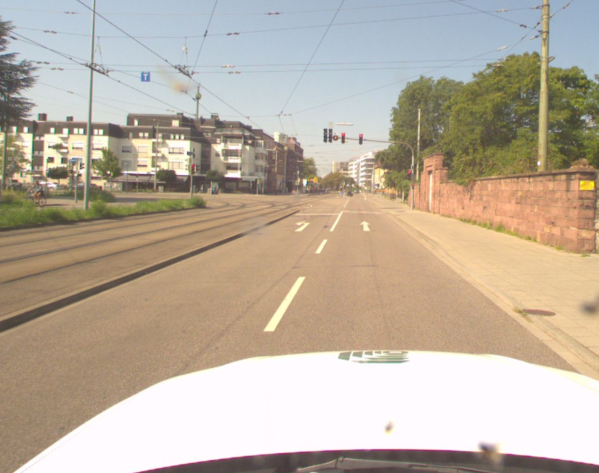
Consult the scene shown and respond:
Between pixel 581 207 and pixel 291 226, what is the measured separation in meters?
12.2

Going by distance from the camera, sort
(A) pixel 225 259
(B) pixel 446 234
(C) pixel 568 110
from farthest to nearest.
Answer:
1. (C) pixel 568 110
2. (B) pixel 446 234
3. (A) pixel 225 259

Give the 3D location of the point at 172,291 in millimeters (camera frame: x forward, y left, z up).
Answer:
(7124, 1849, -792)

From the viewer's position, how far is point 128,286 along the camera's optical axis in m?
7.55

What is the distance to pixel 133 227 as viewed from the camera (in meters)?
17.0

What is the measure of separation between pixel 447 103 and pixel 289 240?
103 ft

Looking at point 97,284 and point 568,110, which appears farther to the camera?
point 568,110

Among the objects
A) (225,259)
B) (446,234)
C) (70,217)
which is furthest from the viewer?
(70,217)

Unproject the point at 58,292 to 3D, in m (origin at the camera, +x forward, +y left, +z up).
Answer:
(6.87, 3.32, -0.74)

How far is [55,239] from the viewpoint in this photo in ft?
42.9

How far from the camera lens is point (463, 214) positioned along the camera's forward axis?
1944 cm

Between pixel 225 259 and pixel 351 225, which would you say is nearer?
pixel 225 259

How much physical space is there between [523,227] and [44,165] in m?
92.8

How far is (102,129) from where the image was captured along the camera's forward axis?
85.0m

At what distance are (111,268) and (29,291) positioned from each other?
6.28ft

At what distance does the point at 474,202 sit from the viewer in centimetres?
1739

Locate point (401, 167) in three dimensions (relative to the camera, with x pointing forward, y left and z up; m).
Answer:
(46.91, -11.78, 7.69)

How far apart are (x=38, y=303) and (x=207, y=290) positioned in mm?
2082

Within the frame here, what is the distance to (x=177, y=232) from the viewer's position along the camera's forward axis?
15.2 meters

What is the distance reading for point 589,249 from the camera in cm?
896

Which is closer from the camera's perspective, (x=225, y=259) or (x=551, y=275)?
(x=551, y=275)

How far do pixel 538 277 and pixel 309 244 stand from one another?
678cm

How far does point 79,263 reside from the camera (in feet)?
30.7
